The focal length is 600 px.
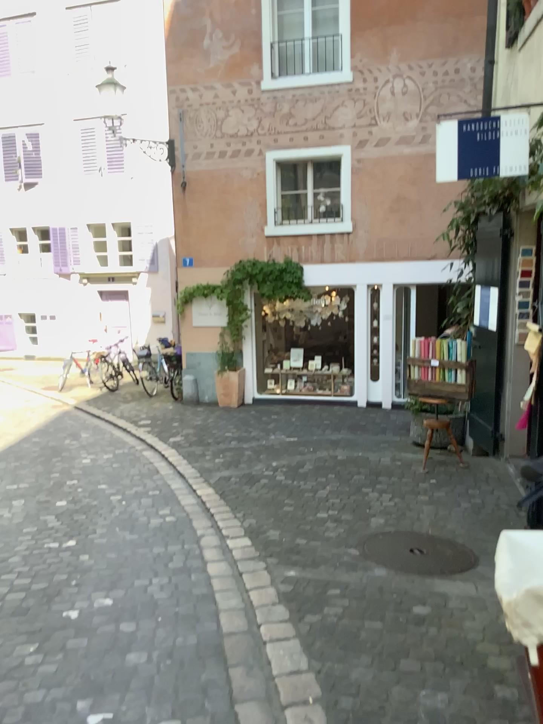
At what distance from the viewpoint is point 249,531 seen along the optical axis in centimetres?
414

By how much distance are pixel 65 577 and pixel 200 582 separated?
814 millimetres

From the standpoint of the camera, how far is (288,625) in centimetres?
276

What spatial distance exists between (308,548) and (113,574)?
1.18 m

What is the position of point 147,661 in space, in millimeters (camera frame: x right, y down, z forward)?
(-529, 1272, 2531)

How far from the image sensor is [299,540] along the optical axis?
392cm

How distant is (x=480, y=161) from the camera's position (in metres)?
4.12

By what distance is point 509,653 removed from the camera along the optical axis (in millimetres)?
2500

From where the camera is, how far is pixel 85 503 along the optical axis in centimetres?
489

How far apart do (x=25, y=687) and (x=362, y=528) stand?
241 centimetres

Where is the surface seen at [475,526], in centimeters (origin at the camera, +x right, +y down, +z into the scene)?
(151, 124, 449)

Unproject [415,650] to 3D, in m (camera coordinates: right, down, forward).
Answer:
(0.60, 1.22, 2.51)

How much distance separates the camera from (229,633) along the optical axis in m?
2.74

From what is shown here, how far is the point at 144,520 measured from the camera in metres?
4.46

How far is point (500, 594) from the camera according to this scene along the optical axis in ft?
4.54
